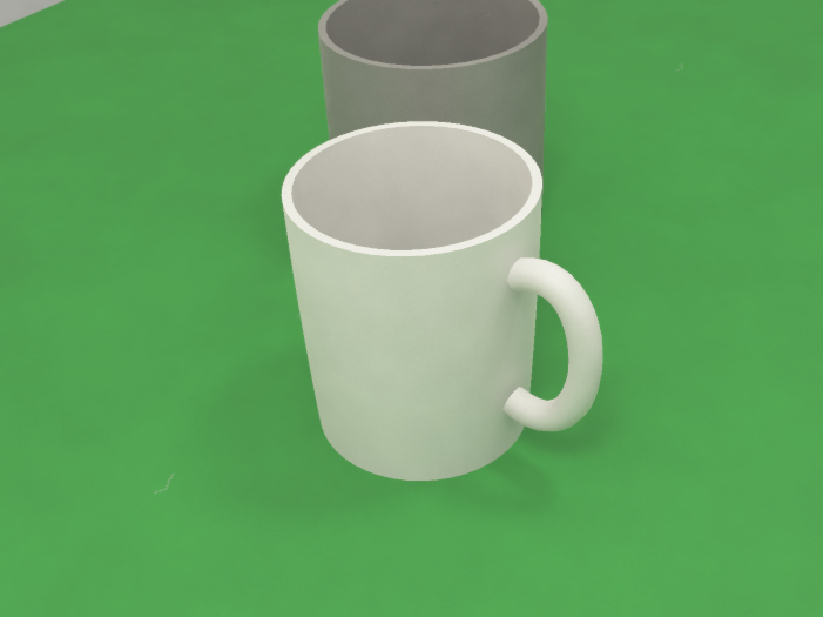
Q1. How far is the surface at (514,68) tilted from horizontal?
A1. 90 degrees

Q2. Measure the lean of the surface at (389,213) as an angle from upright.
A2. 1 degree

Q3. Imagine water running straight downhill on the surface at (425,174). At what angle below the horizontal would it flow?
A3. 89 degrees

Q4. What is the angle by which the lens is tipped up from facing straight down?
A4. 53 degrees

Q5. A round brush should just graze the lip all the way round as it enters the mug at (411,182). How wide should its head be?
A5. 73mm

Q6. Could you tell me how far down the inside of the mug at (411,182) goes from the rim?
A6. 86mm

